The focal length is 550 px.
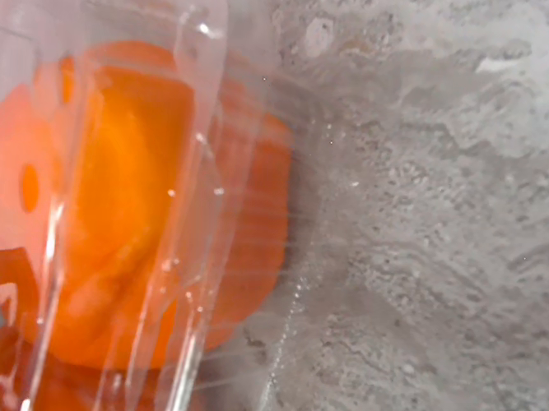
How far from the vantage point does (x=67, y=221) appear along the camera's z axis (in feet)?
0.360

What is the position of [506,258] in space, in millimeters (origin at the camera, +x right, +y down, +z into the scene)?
(46, 10, 111)

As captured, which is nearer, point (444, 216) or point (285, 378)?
point (444, 216)

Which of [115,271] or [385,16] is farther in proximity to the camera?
[385,16]

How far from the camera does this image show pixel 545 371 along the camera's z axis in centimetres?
10.2

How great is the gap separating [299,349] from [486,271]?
5.6 centimetres

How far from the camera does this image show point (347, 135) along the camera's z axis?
14.4 cm

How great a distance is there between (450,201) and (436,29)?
3.7 cm

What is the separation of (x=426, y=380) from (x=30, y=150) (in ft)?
0.327

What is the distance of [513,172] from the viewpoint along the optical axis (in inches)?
4.41

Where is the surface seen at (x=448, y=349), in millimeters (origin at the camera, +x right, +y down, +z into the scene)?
(37, 29, 117)

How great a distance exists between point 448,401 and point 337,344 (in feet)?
0.106

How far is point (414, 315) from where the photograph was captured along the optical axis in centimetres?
12.4

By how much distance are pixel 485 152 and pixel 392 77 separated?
0.031 m

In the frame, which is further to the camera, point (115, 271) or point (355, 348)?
point (355, 348)

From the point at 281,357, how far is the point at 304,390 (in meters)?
0.012

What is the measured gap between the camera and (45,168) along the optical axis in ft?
0.389

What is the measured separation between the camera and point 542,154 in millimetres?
108

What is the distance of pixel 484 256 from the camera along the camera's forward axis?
114mm

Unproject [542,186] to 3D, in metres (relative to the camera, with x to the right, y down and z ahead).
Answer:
(0.051, -0.003, 0.108)

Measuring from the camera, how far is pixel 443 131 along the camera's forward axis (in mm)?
124
